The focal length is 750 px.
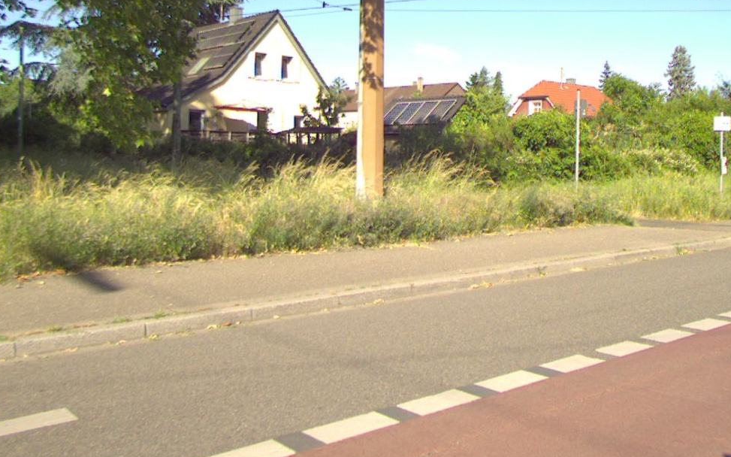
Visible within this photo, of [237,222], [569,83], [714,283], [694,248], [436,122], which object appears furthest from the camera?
[569,83]

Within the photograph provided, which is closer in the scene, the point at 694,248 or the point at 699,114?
the point at 694,248

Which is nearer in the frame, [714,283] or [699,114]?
[714,283]

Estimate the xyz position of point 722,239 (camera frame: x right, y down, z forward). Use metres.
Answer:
(6.12, 0.18, 12.66)

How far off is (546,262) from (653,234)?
378 centimetres

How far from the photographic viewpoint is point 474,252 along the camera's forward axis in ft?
33.7

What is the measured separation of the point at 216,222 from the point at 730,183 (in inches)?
605

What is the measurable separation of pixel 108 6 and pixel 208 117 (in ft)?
75.1

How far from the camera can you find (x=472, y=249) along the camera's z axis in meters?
10.6

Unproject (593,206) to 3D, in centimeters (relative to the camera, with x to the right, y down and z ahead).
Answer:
(426, -40, 1377)

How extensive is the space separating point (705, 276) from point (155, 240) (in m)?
6.66

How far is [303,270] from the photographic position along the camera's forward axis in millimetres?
8651

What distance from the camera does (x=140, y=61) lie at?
14184 mm

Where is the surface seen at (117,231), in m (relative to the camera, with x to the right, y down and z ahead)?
(-2.74, 0.01, 8.42)

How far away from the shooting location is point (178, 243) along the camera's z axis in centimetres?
893

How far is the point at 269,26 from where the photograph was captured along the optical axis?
38.6m

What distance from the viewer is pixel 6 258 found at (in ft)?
25.5

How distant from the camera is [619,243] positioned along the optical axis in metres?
11.5

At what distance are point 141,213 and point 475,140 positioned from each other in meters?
14.6

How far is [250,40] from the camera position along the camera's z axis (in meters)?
37.8

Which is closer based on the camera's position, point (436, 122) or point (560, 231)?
point (560, 231)

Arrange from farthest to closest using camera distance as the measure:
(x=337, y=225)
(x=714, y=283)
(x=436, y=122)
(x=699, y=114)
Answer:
1. (x=436, y=122)
2. (x=699, y=114)
3. (x=337, y=225)
4. (x=714, y=283)

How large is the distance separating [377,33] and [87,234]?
623 cm
